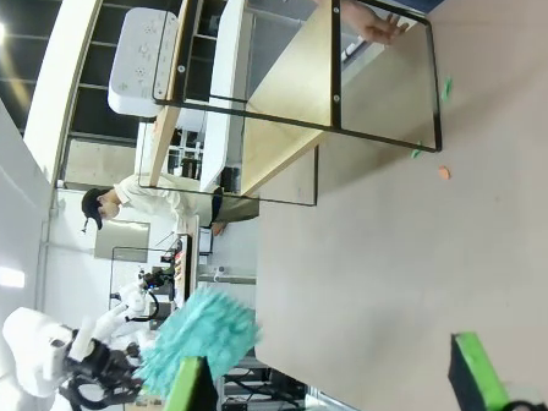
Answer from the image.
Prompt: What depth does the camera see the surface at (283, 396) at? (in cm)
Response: Around 257.6 centimetres

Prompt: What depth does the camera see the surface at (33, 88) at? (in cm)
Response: Around 512.0 centimetres

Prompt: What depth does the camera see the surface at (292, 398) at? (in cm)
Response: Around 255.2 centimetres

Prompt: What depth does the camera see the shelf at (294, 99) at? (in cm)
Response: Around 61.2 centimetres

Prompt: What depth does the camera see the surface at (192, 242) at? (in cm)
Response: Around 246.6 centimetres

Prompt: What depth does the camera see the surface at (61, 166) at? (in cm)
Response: Around 577.6 centimetres

